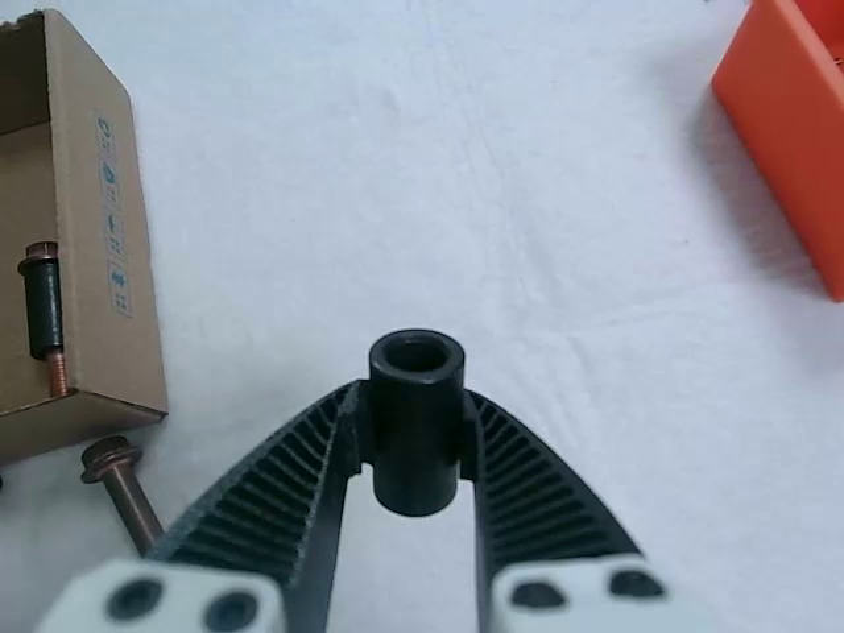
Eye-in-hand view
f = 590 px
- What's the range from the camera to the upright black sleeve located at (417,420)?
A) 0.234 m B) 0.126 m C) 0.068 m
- B)
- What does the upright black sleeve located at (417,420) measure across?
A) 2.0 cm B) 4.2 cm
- A)
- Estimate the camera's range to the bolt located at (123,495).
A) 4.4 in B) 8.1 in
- B)
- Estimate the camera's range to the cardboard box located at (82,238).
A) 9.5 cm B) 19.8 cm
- B)
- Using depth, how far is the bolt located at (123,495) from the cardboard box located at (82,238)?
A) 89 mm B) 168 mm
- A)
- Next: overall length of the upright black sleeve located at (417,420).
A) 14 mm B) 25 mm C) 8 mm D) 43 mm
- D)
